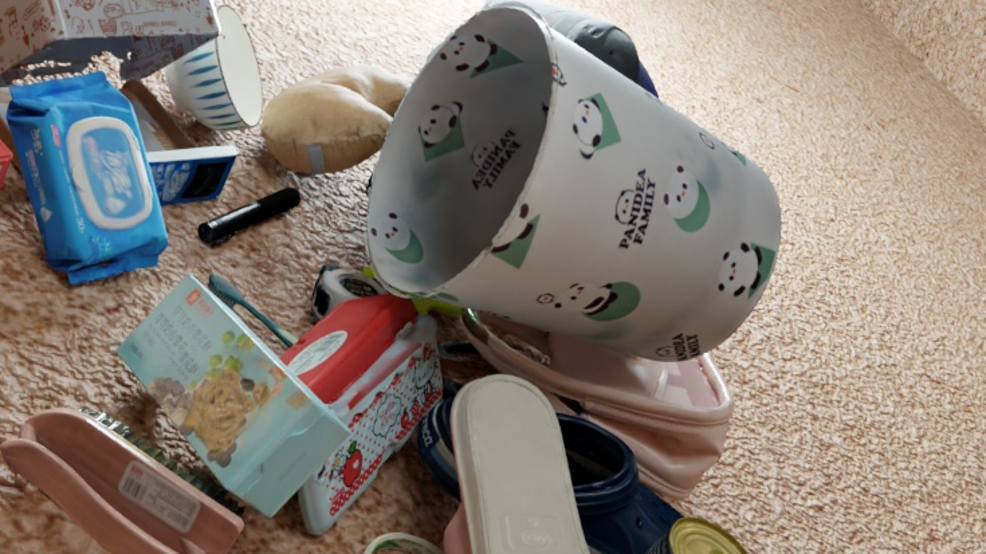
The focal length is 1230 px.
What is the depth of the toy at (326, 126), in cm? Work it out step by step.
Endpoints: (261, 134), (409, 85)
Actual span: about 15.2 cm
Span in the image = sqrt((409 - 261)^2 + (134 - 85)^2) = 156 px
Depth = focal length * actual span / span in the image = 1230 * 15.2 / 156 = 119.8 cm
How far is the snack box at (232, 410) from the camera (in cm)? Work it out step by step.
Endpoints: (145, 316), (308, 478)
Actual span: about 14.8 cm
Span in the image = sqrt((308 - 145)^2 + (478 - 316)^2) = 230 px
Depth = focal length * actual span / span in the image = 1230 * 14.8 / 230 = 79.1 cm
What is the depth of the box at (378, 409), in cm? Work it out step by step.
Endpoints: (332, 308), (331, 527)
Actual span: about 15.8 cm
Span in the image = sqrt((332 - 331)^2 + (527 - 308)^2) = 219 px
Depth = focal length * actual span / span in the image = 1230 * 15.8 / 219 = 88.7 cm
